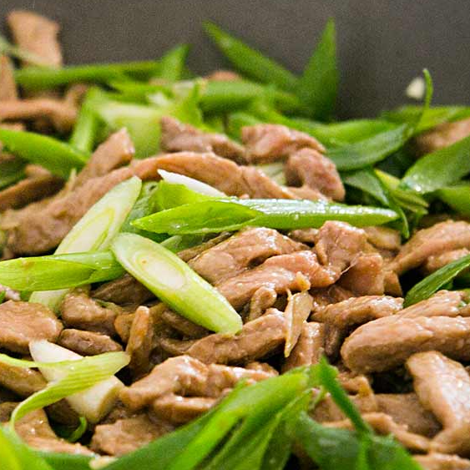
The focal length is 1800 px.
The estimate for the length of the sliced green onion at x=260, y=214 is 60 millimetres.
